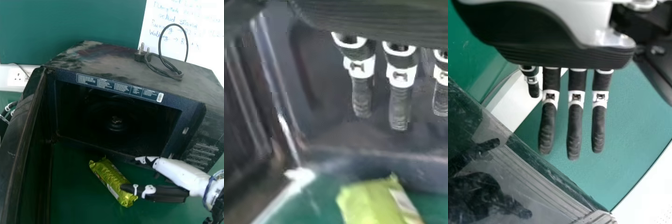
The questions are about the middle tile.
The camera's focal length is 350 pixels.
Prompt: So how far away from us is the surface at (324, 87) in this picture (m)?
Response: 0.328 metres

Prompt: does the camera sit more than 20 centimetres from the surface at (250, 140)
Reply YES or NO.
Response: YES

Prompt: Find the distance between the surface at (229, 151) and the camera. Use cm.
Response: 33.8 centimetres

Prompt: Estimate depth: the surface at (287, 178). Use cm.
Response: 38.0 centimetres

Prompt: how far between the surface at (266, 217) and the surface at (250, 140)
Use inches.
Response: 3.2 inches

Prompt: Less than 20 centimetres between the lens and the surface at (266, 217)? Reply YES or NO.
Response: NO

